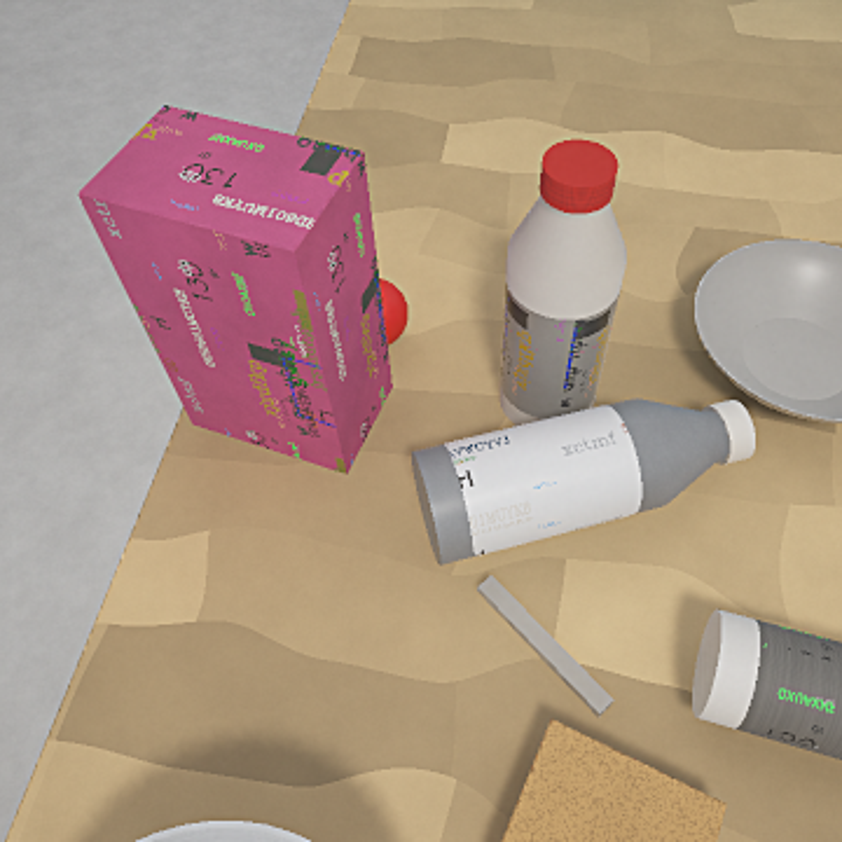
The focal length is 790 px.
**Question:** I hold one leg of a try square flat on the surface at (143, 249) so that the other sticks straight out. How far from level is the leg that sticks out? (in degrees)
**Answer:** 0

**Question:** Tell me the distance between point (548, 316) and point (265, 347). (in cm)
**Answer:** 12.4

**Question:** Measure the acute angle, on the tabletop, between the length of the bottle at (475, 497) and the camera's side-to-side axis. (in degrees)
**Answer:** 14

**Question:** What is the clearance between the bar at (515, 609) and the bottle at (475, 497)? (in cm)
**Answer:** 1.1

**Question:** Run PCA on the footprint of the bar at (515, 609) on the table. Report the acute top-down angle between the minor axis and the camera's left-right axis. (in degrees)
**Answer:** 36

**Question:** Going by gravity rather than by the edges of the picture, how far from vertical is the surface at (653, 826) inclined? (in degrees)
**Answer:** 90

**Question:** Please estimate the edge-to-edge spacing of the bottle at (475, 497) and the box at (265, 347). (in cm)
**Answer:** 3.6

